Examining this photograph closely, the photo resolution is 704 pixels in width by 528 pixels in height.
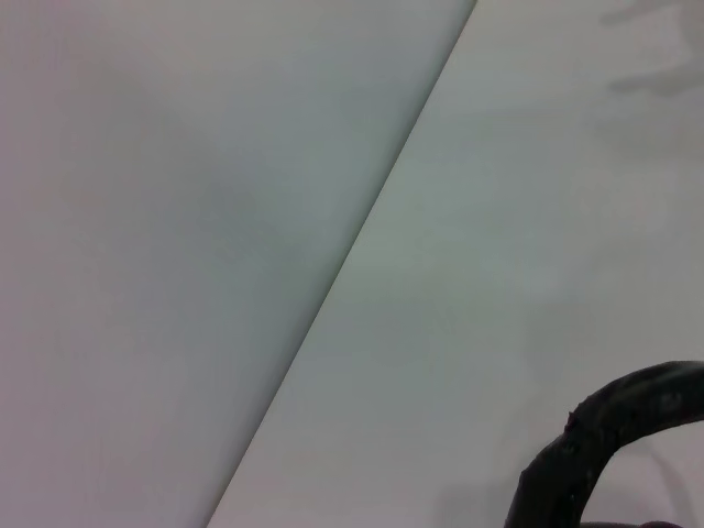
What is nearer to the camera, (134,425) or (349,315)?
(134,425)

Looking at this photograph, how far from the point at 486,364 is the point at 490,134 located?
0.18 metres

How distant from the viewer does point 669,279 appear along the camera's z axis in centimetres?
37.6

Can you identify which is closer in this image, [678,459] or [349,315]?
[678,459]

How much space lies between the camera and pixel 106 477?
37.8 centimetres

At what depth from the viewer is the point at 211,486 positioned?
17.61 inches

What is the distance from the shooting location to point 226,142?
390mm

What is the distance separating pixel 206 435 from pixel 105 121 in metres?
0.21

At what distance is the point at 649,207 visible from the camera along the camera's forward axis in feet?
1.33

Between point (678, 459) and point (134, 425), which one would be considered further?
point (134, 425)

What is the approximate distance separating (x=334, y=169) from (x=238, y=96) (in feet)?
0.35

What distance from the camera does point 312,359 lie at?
465 mm

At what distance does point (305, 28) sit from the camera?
42.3 centimetres

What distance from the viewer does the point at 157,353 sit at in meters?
0.39

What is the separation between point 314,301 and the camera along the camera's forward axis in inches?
19.31

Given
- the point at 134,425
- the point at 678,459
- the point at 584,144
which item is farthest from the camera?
the point at 584,144

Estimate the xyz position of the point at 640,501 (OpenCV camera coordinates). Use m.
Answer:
(0.143, 0.113, 0.327)

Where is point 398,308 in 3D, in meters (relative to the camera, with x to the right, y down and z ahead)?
(0.037, 0.028, 0.452)

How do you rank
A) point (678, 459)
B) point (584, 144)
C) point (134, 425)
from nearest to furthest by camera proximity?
point (678, 459) < point (134, 425) < point (584, 144)

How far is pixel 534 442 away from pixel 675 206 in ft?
0.54

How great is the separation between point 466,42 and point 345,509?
14.96 inches

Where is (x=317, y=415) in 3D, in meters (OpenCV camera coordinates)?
(-0.018, 0.097, 0.439)

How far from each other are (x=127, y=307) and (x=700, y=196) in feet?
1.08
